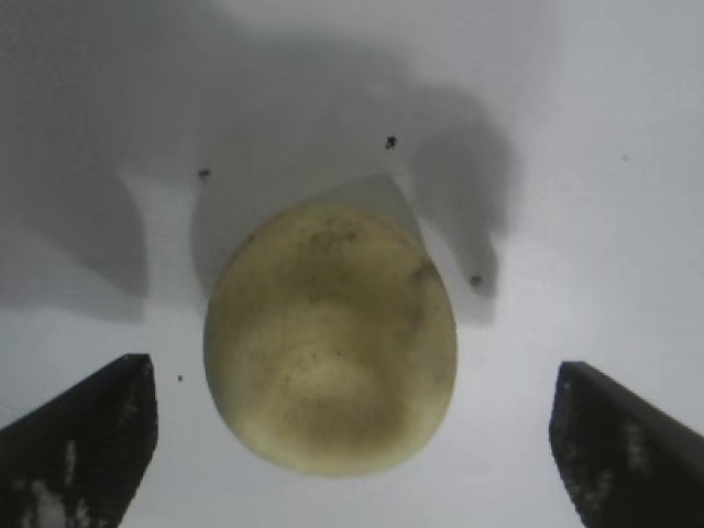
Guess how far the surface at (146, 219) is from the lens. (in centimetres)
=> Roughly 12.6 centimetres.
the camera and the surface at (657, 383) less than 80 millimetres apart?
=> nope
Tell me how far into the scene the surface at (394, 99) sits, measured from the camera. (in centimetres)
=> The depth is 12.2 centimetres.
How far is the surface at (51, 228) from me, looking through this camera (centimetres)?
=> Somewhere near 12.6 centimetres.
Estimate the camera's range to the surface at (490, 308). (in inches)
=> I'd estimate 5.3 inches.
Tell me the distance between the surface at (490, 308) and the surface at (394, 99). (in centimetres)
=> Best guess: 5.4 centimetres.
